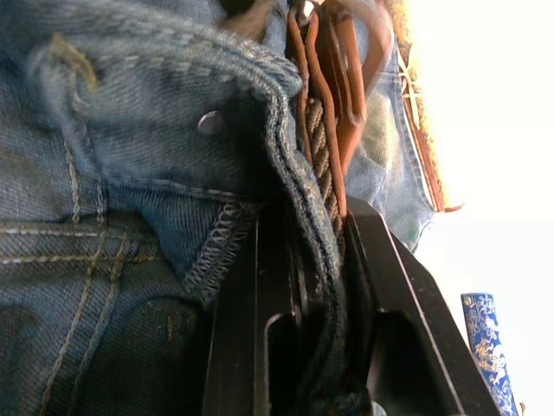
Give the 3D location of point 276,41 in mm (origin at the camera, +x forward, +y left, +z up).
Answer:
(83, 0, 38)

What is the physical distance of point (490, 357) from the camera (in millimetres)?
471

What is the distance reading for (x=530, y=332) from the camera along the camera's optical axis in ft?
1.68

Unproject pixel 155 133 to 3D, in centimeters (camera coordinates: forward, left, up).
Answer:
(6.9, 2.4, 1.3)

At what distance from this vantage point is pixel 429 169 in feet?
1.61

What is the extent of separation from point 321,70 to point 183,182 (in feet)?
0.14

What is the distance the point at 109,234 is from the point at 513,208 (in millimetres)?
598

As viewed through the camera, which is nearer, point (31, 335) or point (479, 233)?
point (31, 335)

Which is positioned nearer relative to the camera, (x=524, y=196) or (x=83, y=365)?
(x=83, y=365)

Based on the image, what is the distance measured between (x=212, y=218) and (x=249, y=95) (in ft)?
0.10

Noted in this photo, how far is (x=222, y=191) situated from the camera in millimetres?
80

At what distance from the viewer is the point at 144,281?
82 mm

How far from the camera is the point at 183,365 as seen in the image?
77 millimetres

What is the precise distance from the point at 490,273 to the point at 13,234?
0.62m

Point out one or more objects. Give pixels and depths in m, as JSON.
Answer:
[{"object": "fly button", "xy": [208, 122], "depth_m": 0.068}]

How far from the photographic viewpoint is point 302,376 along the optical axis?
6.0 cm

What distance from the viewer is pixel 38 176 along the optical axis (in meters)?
0.07
